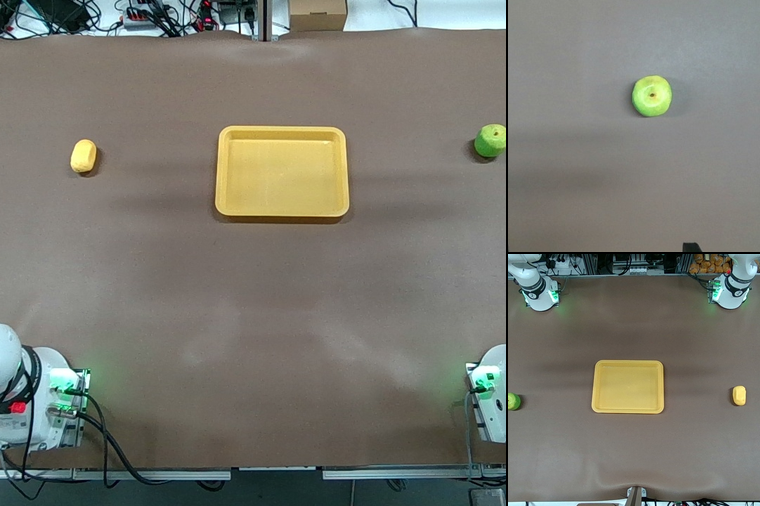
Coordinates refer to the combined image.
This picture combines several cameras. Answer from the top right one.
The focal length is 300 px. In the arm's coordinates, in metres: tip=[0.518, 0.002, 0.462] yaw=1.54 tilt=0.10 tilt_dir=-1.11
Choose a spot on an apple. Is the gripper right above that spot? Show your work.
Apple: at (652, 96)
Where the gripper would land: (627, 134)
Gap right in the image ≈ 0.049 m
Gap up in the image ≈ 0.080 m
Image right, in the arm's axes = (cos(yaw), sin(yaw)) = (cos(1.54), sin(1.54)) = (0.031, 1.000)
Image up, in the arm's axes = (-sin(yaw), cos(yaw)) = (-1.000, 0.031)
Move = gap right × image right + gap up × image up = 0.049 × (0.031, 1.000) + 0.080 × (-1.000, 0.031) = (-0.078, 0.051) m
Target = tip + move = (0.518, 0.002) + (-0.078, 0.051) = (0.440, 0.053) m
Length of the move = √((-0.078)² + 0.051²) = 0.093 m
Lined up (within 0.02 m)? 0.093 ≥ 0.02, so no
